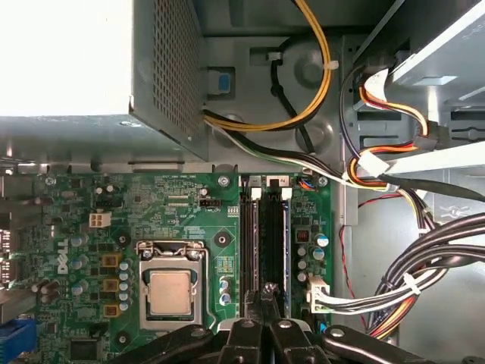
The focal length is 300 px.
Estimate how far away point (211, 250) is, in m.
0.222
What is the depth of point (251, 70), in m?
0.234
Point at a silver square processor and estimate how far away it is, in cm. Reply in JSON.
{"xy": [169, 286], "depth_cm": 21.7}
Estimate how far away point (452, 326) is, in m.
0.237
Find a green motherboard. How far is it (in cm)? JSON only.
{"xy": [130, 257], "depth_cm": 22.2}
